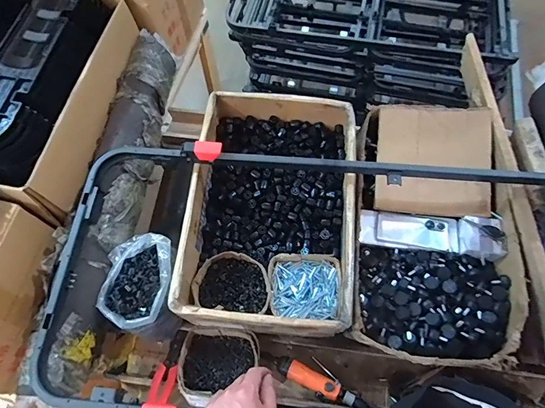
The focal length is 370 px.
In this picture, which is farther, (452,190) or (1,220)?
(452,190)

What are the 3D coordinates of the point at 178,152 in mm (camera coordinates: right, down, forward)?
(-195, -108, 778)

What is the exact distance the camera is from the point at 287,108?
36.15 inches

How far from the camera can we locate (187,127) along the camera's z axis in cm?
112.5

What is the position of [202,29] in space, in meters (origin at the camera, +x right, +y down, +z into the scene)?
(-0.241, -0.597, 1.280)

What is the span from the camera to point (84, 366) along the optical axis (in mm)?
703

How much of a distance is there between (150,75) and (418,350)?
862mm

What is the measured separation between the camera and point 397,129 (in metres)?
0.90

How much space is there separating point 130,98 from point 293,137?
39.7 centimetres

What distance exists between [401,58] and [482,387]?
3.584 feet

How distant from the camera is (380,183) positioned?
842 millimetres

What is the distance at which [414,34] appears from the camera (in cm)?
177.5

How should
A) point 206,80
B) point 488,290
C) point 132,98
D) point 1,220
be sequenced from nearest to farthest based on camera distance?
point 1,220, point 488,290, point 132,98, point 206,80

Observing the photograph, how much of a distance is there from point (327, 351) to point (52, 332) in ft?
1.85

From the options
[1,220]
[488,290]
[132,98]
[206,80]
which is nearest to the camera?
[1,220]

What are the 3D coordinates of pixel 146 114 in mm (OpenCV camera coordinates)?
(-296, -211, 877)

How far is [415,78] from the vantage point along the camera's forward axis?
1416 millimetres

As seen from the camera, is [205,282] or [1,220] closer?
[1,220]

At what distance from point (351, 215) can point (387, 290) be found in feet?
0.57

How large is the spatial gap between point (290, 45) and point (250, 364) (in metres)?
1.17

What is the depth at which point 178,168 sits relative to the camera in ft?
3.48

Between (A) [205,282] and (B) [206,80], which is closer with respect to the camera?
(A) [205,282]

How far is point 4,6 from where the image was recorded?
2.797 feet
